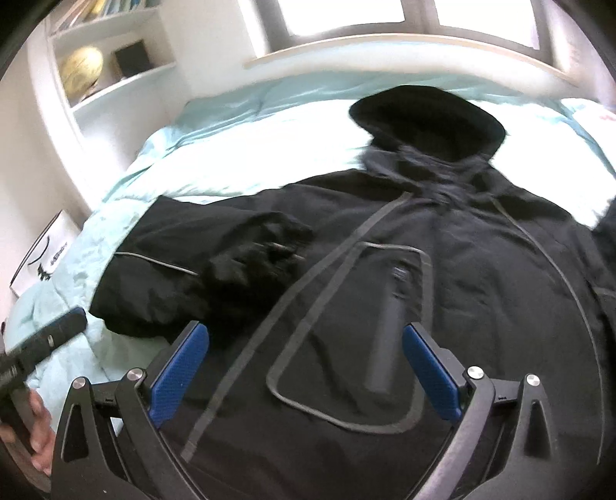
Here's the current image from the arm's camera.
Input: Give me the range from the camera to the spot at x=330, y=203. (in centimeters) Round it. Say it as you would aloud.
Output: twenty-eight centimetres
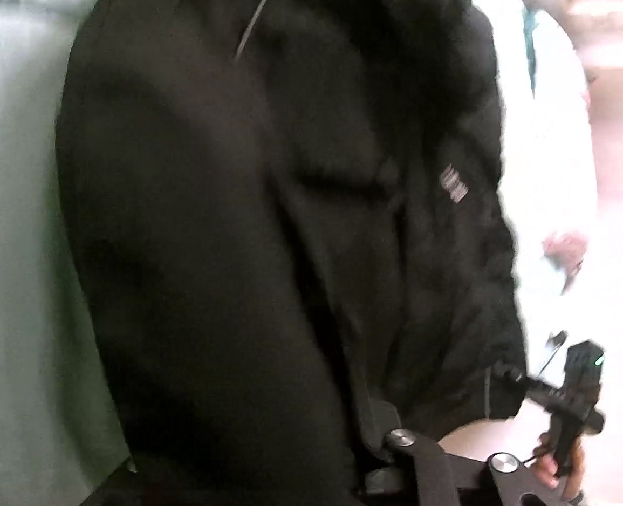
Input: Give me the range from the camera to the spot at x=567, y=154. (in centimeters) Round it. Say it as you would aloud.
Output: seventy centimetres
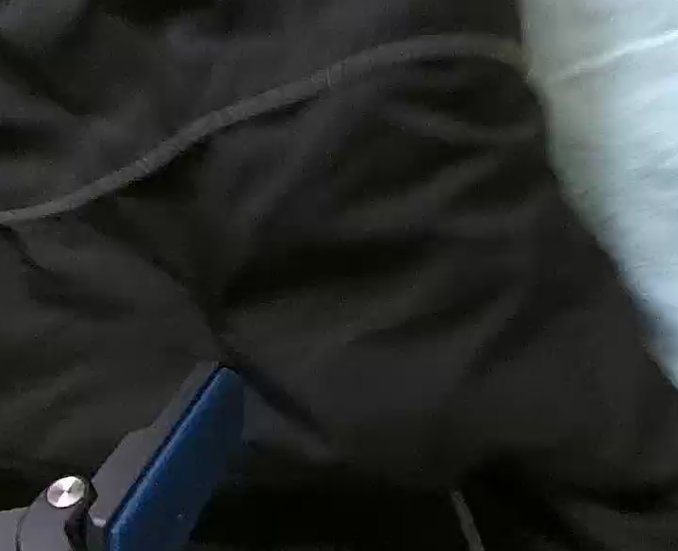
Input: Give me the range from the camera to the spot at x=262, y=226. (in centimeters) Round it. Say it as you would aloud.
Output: fourteen centimetres
